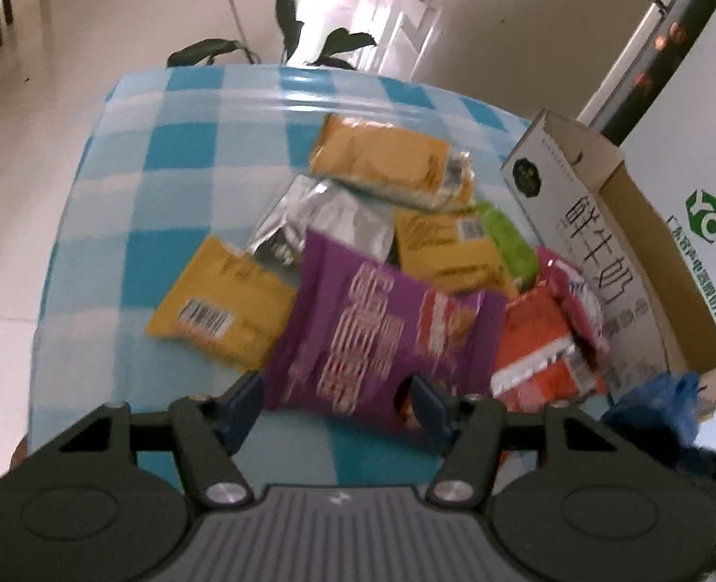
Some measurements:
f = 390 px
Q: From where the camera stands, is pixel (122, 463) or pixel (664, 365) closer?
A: pixel (122, 463)
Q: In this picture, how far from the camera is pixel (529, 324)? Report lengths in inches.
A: 8.4
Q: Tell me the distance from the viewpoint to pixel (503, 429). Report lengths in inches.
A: 3.4
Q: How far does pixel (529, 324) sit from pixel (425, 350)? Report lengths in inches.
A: 3.1
